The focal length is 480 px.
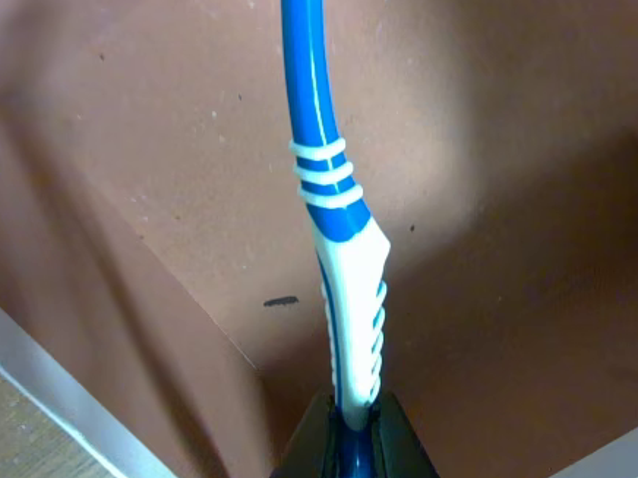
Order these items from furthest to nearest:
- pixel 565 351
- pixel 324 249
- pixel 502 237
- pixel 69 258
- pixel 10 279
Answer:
pixel 502 237
pixel 565 351
pixel 69 258
pixel 10 279
pixel 324 249

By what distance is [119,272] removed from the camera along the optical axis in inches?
6.71

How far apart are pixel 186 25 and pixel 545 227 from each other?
0.531 ft

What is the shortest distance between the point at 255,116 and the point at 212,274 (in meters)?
0.068

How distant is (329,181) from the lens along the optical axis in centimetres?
7.0

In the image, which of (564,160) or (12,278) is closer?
(12,278)

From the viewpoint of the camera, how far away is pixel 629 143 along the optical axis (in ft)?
0.606

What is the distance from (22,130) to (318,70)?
148 mm

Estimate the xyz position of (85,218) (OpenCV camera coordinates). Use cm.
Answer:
(-8.1, -0.7, 17.3)

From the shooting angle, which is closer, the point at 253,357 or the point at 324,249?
the point at 324,249

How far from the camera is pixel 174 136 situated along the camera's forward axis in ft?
0.615

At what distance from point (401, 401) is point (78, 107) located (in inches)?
6.92

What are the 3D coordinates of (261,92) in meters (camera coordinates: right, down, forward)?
(-0.021, -0.055, 0.183)

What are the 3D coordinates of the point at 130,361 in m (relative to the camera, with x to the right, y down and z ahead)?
(-0.056, 0.037, 0.145)

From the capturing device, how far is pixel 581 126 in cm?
18.3

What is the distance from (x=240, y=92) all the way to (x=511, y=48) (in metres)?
0.104

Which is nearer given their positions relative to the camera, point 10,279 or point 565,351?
point 10,279

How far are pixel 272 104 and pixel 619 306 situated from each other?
0.154 meters

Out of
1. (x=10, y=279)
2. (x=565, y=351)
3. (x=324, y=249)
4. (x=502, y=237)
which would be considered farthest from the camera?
(x=502, y=237)

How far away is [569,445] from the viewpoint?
140 millimetres

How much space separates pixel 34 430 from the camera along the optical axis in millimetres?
226

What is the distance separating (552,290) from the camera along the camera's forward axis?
0.666ft

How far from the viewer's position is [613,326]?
0.548ft
